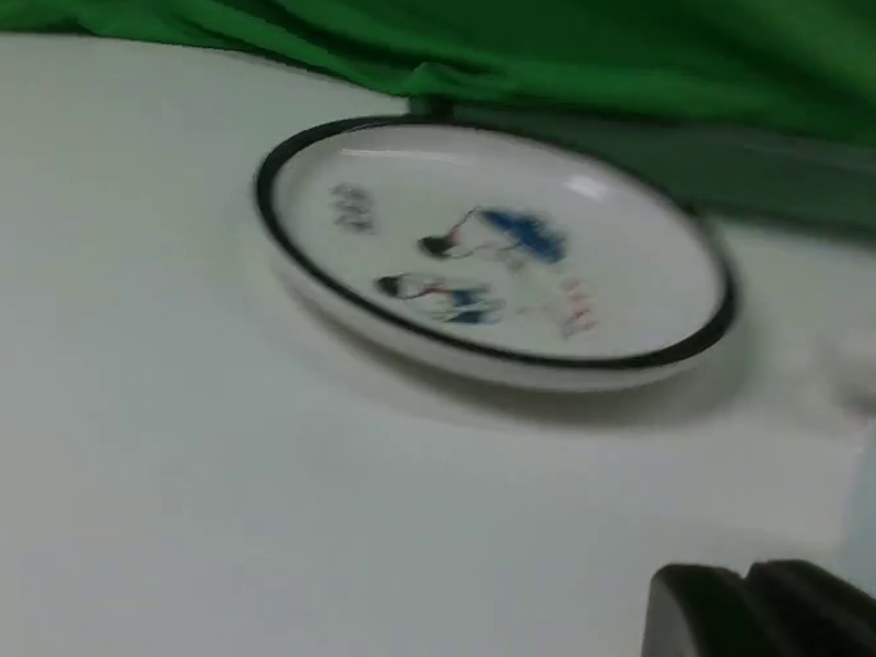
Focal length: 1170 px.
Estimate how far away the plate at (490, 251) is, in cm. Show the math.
Real size ≈ 17.9 cm
Opposite edges: (255, 196), (735, 316)
Size in pixels = √((735 - 255)² + (316 - 196)²) = 495 px
Depth = focal length × real size / size in pixels = 1170 × 17.9 / 495 = 42.3 cm
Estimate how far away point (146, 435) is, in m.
0.350
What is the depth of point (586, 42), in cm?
62.1
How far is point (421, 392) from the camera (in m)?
0.393
